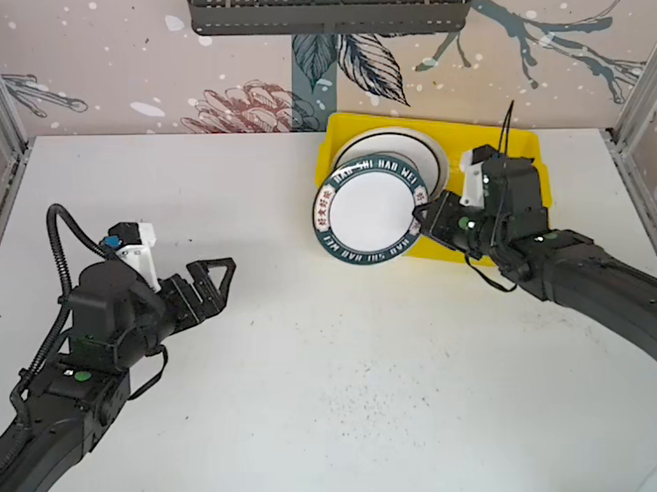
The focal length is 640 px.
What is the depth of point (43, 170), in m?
1.241
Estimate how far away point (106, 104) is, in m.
1.240
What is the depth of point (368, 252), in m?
0.939
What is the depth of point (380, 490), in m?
0.828
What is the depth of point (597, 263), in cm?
63.2
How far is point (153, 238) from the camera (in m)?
0.783
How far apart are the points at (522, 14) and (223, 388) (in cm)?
79.2
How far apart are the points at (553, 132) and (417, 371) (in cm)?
59.3
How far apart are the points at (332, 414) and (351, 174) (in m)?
0.361
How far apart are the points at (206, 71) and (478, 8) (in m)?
0.493
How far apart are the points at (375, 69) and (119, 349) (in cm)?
75.1
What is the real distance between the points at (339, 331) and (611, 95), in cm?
72.8
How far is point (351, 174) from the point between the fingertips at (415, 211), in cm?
12.4
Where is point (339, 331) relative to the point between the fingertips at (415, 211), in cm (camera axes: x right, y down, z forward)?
-11.0, 18.6, 3.5
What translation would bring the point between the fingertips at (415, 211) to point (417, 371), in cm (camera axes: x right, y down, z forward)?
0.2, 23.4, -0.9
